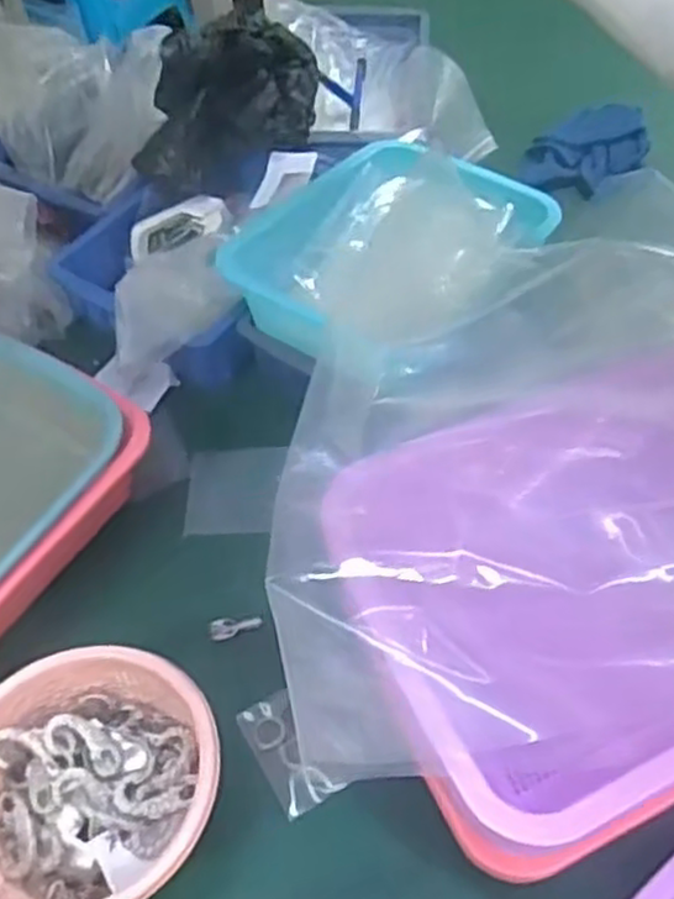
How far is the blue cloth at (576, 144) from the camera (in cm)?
92.8
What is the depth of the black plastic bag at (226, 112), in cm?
83.5
